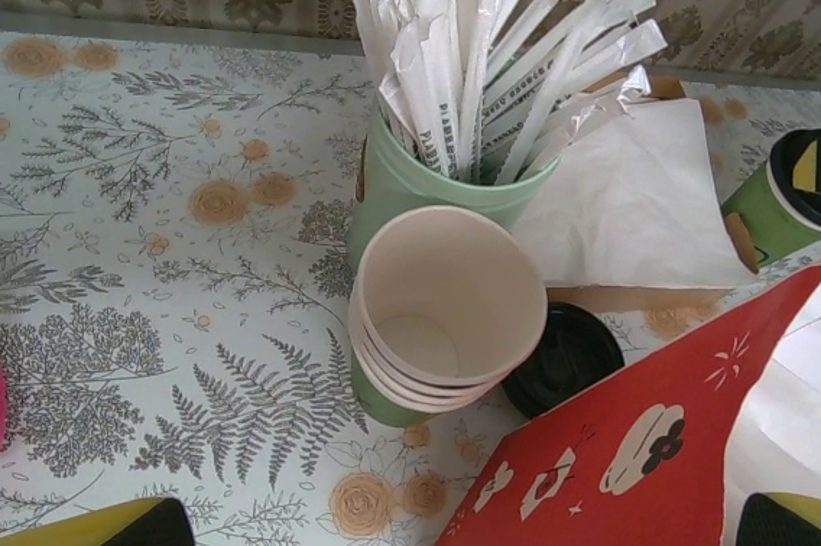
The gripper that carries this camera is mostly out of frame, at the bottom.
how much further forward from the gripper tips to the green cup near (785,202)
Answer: about 349 millimetres
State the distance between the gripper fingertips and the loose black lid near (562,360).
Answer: about 328 millimetres
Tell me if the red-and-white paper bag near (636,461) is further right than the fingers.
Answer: yep
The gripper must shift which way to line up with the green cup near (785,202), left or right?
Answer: right
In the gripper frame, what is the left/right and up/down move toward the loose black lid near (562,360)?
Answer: right by 78 millimetres, down by 138 millimetres
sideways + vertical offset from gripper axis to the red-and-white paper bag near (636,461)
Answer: right by 58 millimetres, down by 52 millimetres
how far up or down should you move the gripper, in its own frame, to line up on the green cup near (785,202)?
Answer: down by 36 millimetres
